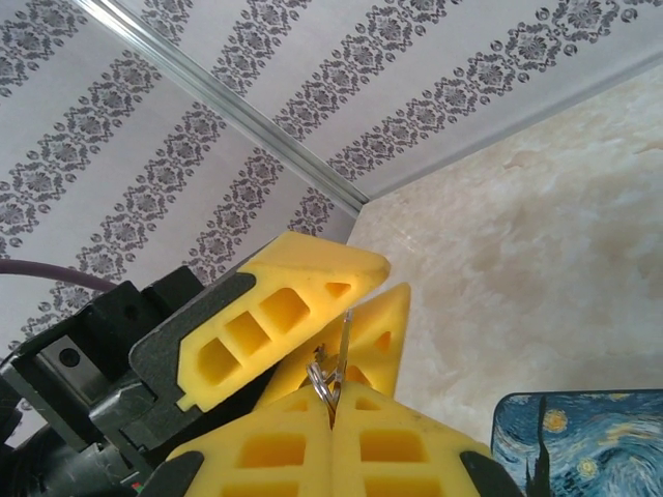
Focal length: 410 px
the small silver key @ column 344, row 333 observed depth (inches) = 4.3
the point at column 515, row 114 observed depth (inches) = 22.1
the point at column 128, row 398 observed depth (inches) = 4.1
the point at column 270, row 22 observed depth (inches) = 23.6
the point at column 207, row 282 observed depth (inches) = 27.7
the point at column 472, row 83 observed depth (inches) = 21.8
